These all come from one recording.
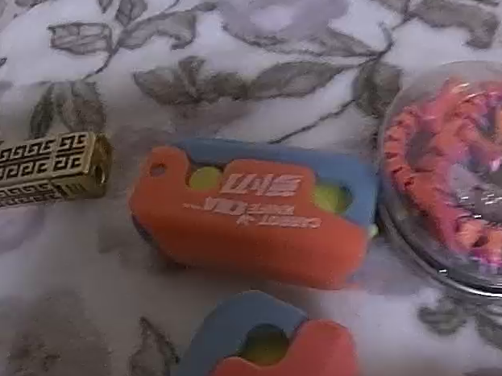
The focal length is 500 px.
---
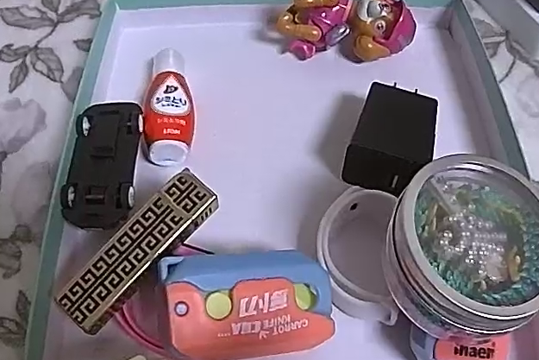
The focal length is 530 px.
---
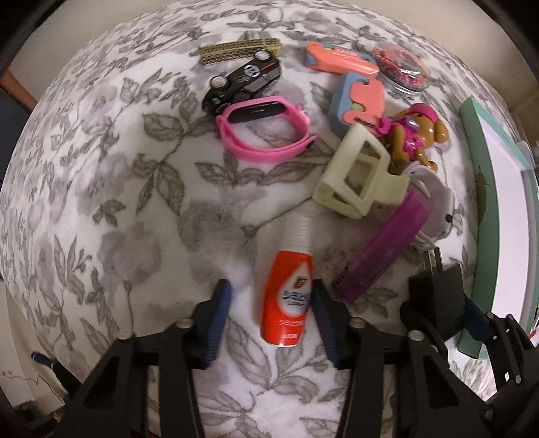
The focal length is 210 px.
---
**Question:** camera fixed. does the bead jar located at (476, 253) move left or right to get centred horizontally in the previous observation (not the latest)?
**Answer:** left

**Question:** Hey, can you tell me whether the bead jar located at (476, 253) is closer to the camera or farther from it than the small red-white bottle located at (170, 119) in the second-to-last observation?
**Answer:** closer

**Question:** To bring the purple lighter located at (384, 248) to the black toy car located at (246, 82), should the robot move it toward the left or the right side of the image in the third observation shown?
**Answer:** left

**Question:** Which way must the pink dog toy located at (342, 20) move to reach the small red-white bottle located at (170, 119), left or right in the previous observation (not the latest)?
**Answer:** left

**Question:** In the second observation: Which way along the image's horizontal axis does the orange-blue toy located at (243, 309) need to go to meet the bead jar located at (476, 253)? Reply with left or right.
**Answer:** right

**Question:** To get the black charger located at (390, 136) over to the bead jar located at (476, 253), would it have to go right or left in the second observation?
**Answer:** right

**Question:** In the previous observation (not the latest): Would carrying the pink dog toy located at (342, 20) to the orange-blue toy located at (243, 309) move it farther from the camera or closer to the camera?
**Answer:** closer

